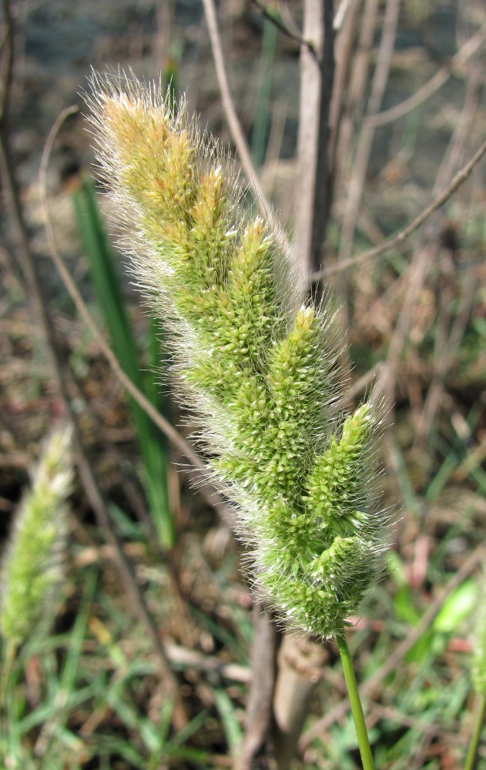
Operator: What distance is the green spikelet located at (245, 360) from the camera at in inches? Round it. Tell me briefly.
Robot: Estimated at 5 inches.
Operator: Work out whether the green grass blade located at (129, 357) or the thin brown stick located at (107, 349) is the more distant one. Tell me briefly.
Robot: That's the green grass blade.
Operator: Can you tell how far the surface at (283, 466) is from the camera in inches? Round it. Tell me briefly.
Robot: Close to 5 inches.
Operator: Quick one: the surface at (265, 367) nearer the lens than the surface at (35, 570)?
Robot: yep
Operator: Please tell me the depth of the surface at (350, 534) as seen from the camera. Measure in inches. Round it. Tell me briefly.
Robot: Roughly 5 inches from the viewpoint.
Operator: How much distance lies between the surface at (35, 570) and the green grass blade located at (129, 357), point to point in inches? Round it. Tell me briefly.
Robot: Around 2 inches.
